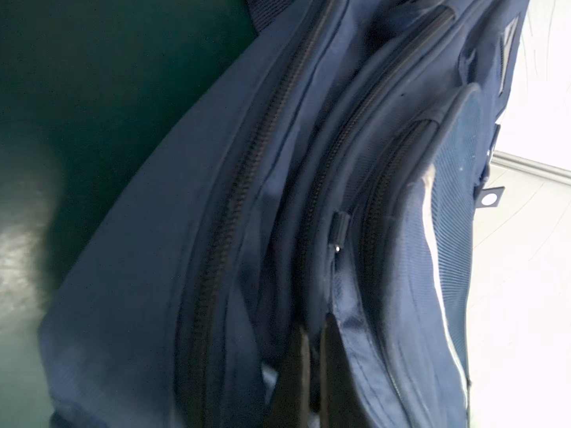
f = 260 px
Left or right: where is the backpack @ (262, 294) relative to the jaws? left
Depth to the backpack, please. 4 inches
